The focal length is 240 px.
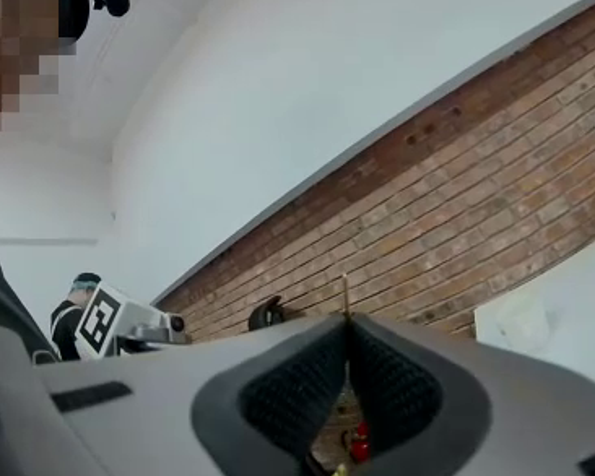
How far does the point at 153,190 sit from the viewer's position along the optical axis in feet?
5.598

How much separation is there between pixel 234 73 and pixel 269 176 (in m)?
0.655

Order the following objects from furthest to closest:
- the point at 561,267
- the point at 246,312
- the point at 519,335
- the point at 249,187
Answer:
the point at 246,312, the point at 249,187, the point at 561,267, the point at 519,335

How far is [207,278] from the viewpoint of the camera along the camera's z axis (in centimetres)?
158.2

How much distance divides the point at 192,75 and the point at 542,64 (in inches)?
74.65

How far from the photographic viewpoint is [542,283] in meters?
0.512

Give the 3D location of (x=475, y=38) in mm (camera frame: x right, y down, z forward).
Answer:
(537, -615, 475)

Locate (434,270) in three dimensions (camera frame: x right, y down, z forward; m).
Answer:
(0.469, 0.127, 0.773)

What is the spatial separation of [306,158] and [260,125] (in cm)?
30.8

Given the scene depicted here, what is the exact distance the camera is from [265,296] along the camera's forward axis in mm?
1274

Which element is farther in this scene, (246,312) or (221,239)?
(246,312)

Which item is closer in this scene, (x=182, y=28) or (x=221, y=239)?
(x=221, y=239)

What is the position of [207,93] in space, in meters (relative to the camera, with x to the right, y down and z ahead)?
(-0.562, -0.819, 1.281)

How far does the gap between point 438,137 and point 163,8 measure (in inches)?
86.63

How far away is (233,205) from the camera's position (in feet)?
3.796

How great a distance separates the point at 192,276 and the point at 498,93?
194.6 cm

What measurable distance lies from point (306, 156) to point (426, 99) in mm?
478

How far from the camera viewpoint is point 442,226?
0.743 m

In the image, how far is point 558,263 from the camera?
1.698ft

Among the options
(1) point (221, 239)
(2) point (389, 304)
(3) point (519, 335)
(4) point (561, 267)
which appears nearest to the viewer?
(3) point (519, 335)

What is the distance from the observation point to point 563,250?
0.504m

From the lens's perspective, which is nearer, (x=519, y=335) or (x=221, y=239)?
(x=519, y=335)

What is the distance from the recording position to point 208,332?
5.359 feet
